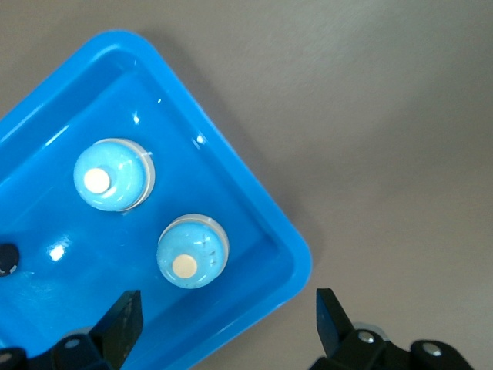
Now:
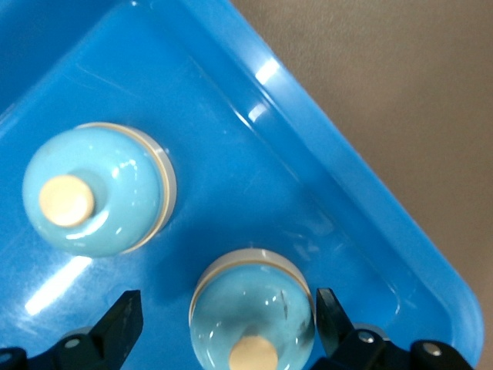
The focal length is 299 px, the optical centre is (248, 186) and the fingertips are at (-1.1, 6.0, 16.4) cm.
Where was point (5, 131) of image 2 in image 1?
[61, 138]
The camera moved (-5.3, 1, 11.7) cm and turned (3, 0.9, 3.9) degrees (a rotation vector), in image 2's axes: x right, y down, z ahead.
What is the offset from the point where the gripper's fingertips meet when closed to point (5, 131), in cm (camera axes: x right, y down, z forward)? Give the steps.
In image 1: (61, 138)
Lens distortion: small
Without the rotation = (61, 138) rotated by (-3, -0.9, -3.9) degrees = (53, 167)
Disparity in x = 53 − 5 = 48 px
Pixels from centre = 53 − 248 = -195 px
Depth = (focal length × move right − pixels from centre × move ahead) ÷ disparity = (299 × (-5.3) − (-195) × 11.7) ÷ 48 = (-1584.7 − (-2281.5)) ÷ 48 = 696.8 ÷ 48 = 14.5 cm
Right of the camera = (x − centre x) × depth ÷ focal length = (5 − 248) × 14.5 ÷ 299 = -11.8 cm
Down from the camera = (y − centre y) × depth ÷ focal length = (131 − 186) × 14.5 ÷ 299 = -2.7 cm
Offset = (right, down, depth) − fingertips = (-11.8, -2.7, 14.5) − (-1.1, 6.0, 16.4) = (-10.7, -8.7, -1.9) cm
Between the fingers? no
